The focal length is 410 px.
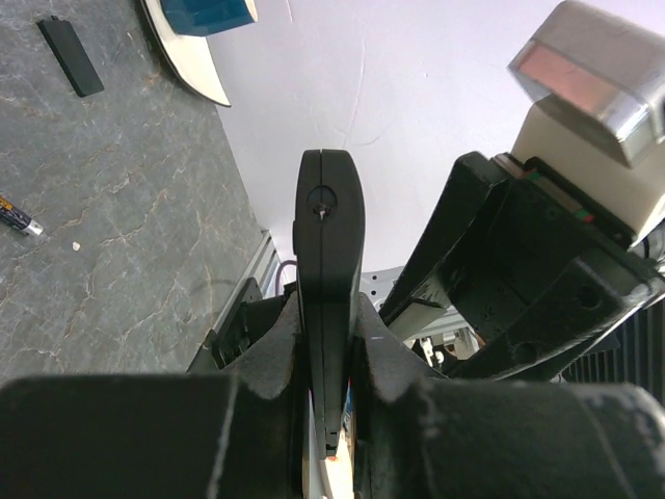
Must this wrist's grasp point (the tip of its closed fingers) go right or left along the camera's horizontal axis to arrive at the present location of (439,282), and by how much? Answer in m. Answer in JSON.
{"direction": "right", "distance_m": 0.049}

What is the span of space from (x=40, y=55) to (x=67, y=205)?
11.6cm

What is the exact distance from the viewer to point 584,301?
135mm

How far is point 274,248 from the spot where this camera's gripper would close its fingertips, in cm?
69.3

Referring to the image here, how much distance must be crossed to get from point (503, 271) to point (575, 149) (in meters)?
0.059

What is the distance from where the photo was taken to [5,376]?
8.32 inches

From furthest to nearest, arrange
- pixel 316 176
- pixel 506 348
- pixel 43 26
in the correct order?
1. pixel 43 26
2. pixel 506 348
3. pixel 316 176

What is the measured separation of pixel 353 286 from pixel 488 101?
0.759 metres

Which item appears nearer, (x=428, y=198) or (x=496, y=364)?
(x=496, y=364)

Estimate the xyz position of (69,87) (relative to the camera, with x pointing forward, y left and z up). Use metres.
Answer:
(0.322, 0.216, 0.130)

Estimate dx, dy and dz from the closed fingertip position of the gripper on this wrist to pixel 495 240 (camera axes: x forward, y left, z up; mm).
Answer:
(29, -71, 24)

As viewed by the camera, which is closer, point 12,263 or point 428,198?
point 12,263

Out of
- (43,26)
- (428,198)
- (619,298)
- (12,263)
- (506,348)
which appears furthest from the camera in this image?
(428,198)

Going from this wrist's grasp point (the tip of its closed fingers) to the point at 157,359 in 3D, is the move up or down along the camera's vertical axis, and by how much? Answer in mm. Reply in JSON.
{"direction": "down", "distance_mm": 73}

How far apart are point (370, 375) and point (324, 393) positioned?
0.110ft

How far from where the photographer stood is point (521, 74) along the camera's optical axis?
120 millimetres

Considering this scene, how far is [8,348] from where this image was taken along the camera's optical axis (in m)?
0.217

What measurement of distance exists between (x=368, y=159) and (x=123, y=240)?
20.32 inches

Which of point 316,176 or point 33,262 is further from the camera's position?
point 33,262

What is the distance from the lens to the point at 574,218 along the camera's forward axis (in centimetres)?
14.5

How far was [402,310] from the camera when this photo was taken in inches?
7.35

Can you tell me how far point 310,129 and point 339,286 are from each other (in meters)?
0.708

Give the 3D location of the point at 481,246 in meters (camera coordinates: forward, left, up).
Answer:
(0.186, -0.065, 0.002)

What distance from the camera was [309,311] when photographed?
8.3 cm

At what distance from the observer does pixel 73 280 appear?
27.4 cm

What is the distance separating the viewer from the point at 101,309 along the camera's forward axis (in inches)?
11.55

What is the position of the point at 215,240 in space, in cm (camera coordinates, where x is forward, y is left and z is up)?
(53.7, 16.3, 1.3)
